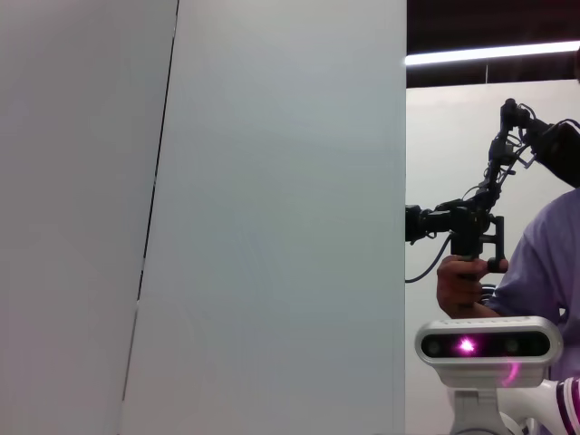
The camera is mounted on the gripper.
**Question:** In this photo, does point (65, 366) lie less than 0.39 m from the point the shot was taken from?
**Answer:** No

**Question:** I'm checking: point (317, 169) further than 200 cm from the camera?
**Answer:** No

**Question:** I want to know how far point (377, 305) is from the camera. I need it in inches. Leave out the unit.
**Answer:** 31.6

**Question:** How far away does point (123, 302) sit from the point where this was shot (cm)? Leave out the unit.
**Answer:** 80.0

